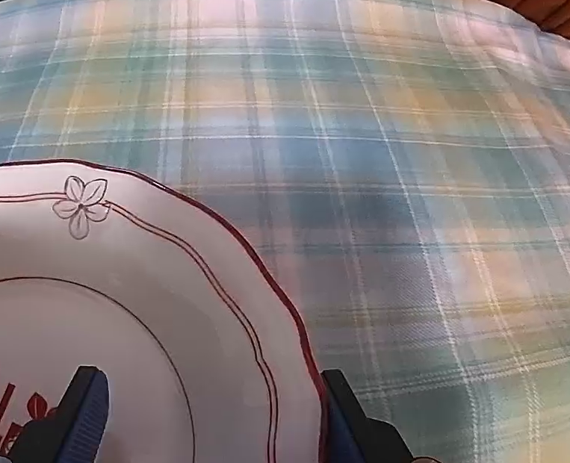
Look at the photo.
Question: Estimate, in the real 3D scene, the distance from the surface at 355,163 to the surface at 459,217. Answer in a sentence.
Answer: I'd say 50 mm.

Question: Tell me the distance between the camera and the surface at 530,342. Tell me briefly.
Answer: Close to 152 mm.

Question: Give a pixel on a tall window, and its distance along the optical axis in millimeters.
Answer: I'd need a view that shows the tall window, and this one doesn't.

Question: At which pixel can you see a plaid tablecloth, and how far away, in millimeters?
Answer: 472,200, 194 mm

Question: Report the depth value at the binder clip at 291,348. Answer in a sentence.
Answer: I'd need a view that shows the binder clip, and this one doesn't.

